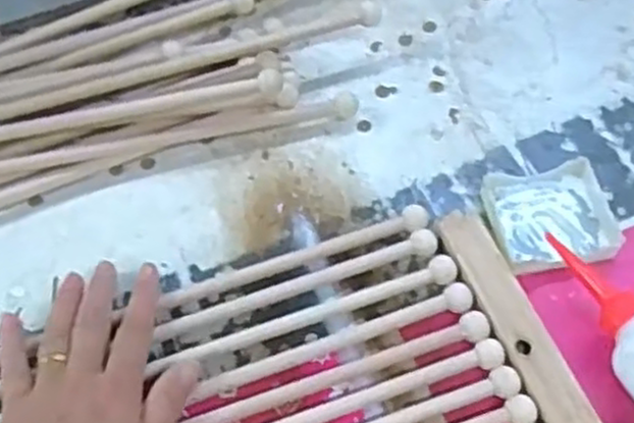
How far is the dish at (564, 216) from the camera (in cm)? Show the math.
Edge pixels: (490, 228), (610, 206)
Physical size ≈ 8.2 cm
Size in pixels = √((610 - 490)² + (228 - 206)²) = 122 px
Focal length ≈ 760 px
Depth = focal length × physical size / size in pixels = 760 × 8.2 / 122 = 51.1 cm
